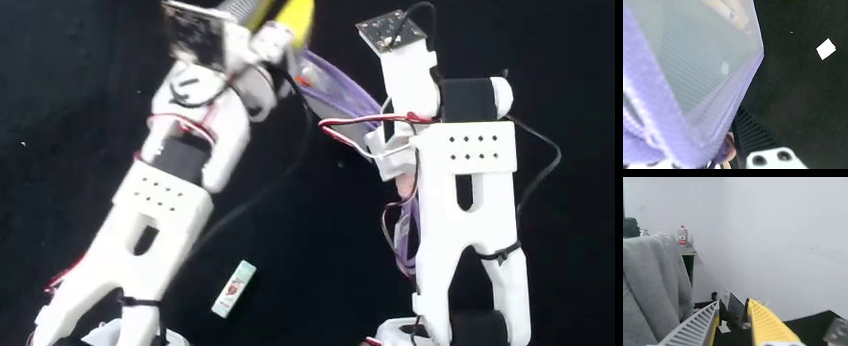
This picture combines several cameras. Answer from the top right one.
Q: With the gripper opened to 4 cm, will the small white scrap seen at (x=826, y=48) fit between the fingers? (Y/N)
A: Y
Q: Estimate the camera's range to the small white scrap seen at (x=826, y=48). Use cm.
A: 23.8
